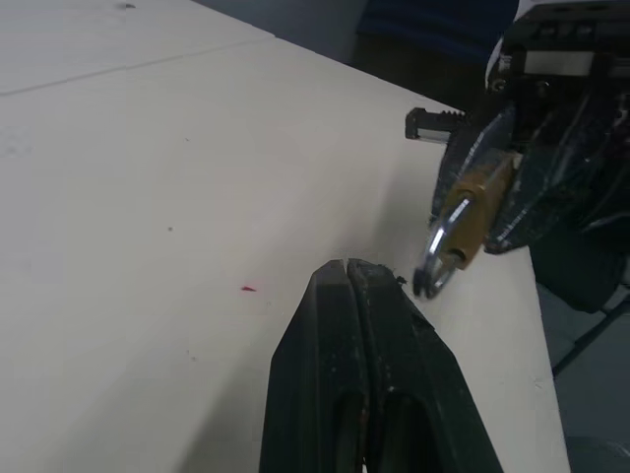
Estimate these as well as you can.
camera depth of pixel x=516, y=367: 20.5 cm.
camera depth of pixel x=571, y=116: 11.3 cm.
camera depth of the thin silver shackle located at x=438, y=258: 9.6 cm.
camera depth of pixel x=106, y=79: 31.9 cm.
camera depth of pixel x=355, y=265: 9.1 cm.
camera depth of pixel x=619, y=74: 11.7 cm.
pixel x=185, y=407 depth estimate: 14.1 cm.
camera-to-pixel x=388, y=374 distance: 6.0 cm.
